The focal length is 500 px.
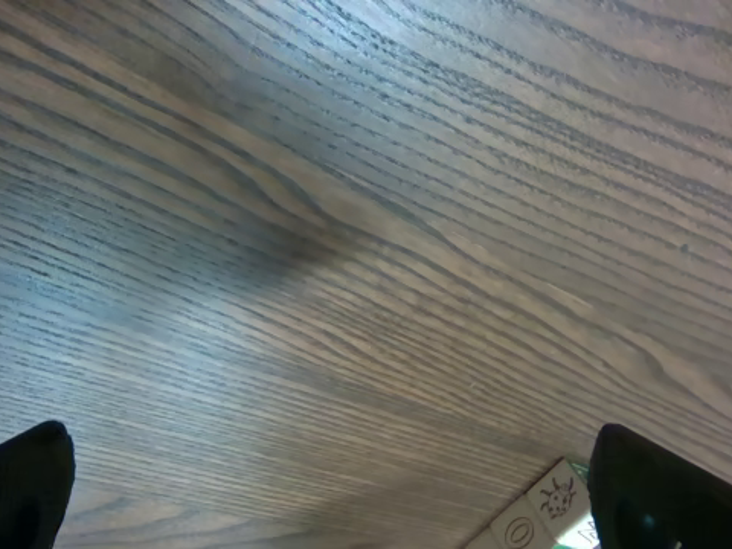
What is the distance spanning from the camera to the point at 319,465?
222 mm

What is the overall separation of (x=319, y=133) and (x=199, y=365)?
0.093m

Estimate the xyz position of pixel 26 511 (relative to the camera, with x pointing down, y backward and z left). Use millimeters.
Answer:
(39, -76, 56)

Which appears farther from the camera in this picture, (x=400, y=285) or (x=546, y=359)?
(x=546, y=359)

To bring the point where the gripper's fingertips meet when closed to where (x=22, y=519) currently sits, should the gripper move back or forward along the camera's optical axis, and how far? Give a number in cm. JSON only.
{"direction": "back", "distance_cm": 1.8}

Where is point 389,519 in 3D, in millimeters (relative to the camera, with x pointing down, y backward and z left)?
(128, -259, -12)

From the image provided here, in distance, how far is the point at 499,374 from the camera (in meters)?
0.223

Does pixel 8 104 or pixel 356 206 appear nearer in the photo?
pixel 8 104

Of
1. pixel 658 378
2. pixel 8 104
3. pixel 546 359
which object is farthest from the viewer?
pixel 658 378

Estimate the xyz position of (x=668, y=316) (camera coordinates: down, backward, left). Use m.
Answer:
(0.019, -0.234, -0.136)

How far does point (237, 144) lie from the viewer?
0.463 feet

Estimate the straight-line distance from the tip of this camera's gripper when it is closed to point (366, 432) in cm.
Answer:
13.0

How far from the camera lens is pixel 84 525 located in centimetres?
20.2

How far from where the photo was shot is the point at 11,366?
6.11 inches

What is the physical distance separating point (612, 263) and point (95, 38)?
19.6 cm

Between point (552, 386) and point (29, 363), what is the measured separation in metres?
0.216

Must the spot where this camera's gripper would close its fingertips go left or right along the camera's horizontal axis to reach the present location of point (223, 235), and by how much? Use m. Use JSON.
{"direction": "left", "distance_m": 0.036}

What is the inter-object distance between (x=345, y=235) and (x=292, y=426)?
89 mm

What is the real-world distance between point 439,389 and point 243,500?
103 millimetres

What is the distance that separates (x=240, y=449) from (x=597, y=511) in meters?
0.148

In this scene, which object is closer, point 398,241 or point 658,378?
point 398,241

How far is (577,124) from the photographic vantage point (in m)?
0.170

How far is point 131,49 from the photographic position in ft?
0.398

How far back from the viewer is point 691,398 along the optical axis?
275 mm

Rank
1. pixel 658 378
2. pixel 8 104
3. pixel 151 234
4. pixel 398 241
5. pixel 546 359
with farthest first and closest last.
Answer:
pixel 658 378, pixel 546 359, pixel 398 241, pixel 151 234, pixel 8 104

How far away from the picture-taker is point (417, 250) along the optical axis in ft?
0.583

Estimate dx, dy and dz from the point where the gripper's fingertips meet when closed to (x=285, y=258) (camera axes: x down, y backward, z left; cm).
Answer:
(-3.9, -7.0, 1.8)
